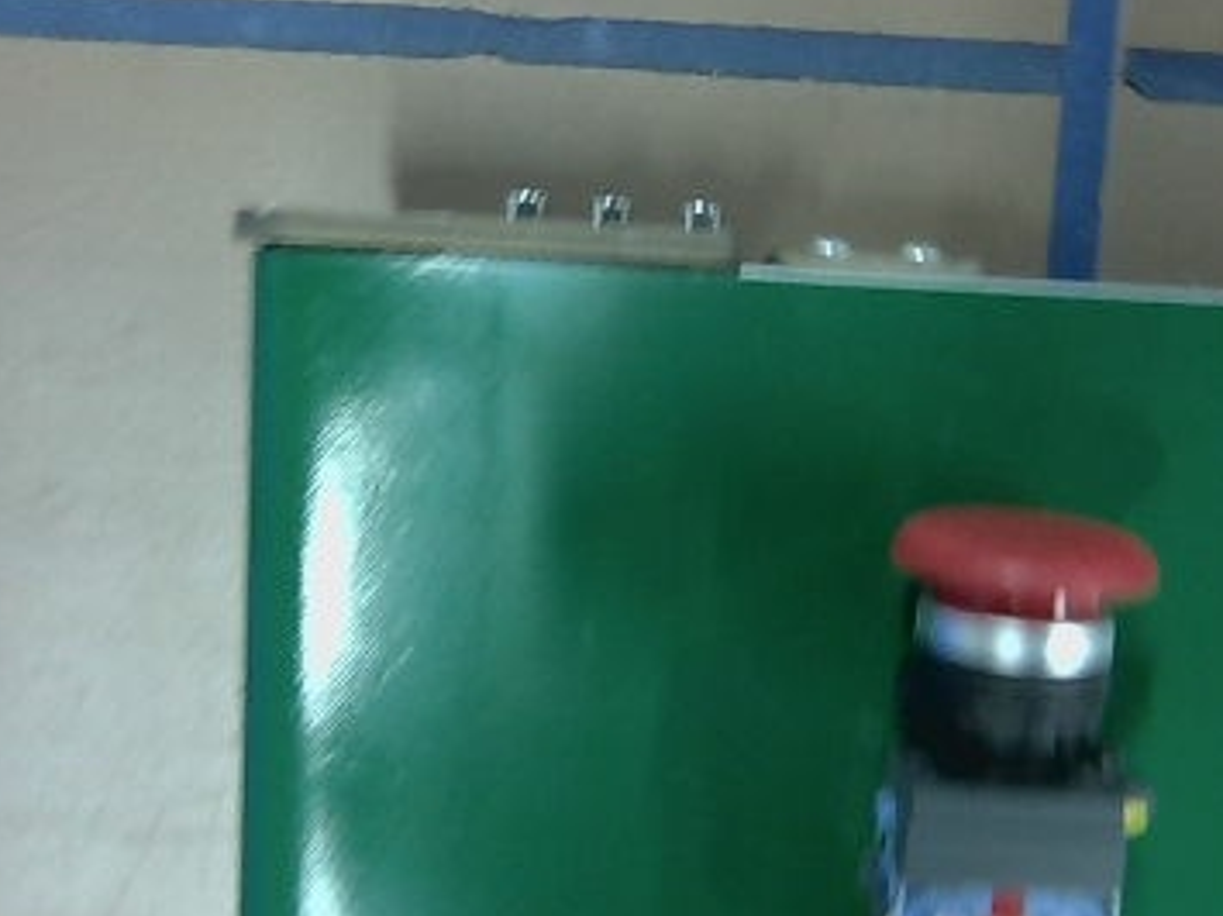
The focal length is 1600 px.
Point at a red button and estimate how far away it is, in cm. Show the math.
Position in the image: (1000, 563)
Opposite edges: (893, 548), (1156, 577)
Apparent size = sqrt((1156 - 893)**2 + (577 - 548)**2) = 265 px
Real size ~ 4.1 cm
Distance = focal length * real size / apparent size = 1600 * 4.1 / 265 = 24.8 cm
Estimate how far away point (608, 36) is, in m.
0.322
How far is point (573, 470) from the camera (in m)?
0.260
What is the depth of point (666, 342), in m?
0.257
